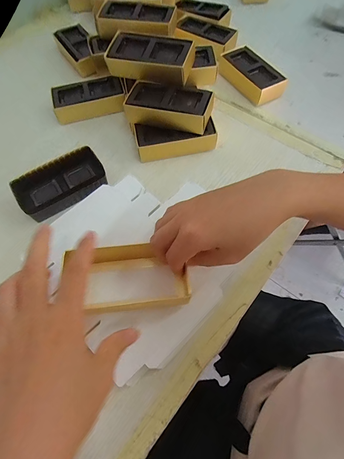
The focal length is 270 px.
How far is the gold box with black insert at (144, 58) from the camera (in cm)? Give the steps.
Endpoints: (105, 52), (193, 63)
Real size ≈ 12.6 cm
Size in pixels = √((193 - 105)² + (63 - 52)²) = 89 px
Distance from the camera = focal length × real size / size in pixels = 270 × 12.6 / 89 = 38.2 cm
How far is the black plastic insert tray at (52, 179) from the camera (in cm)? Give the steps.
Endpoints: (19, 205), (101, 163)
Real size ≈ 12.6 cm
Size in pixels = √((101 - 19)² + (205 - 163)²) = 92 px
Distance from the camera = focal length × real size / size in pixels = 270 × 12.6 / 92 = 37.0 cm
